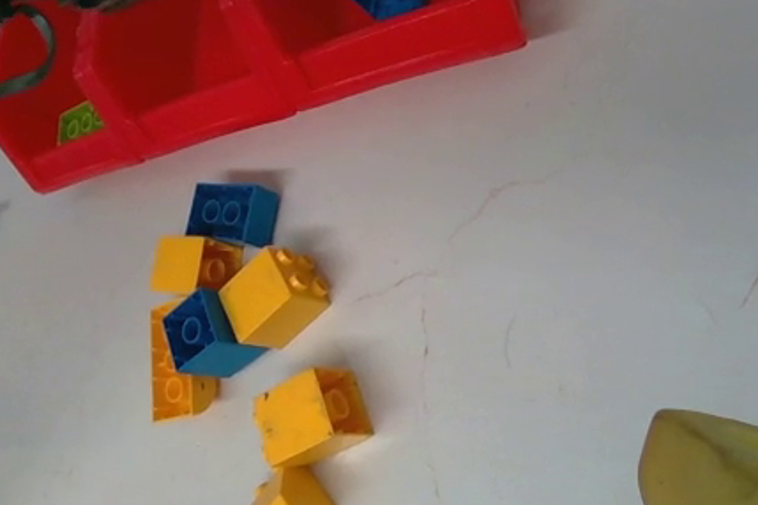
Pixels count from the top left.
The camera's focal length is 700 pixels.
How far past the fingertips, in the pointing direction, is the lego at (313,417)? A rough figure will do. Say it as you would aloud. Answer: One hundred fifty-four millimetres.
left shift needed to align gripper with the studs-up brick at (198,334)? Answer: Yes.
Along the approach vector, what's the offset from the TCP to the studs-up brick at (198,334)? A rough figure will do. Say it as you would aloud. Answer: Two hundred five millimetres.
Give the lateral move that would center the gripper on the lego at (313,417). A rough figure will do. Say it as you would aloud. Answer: Right: eight millimetres.
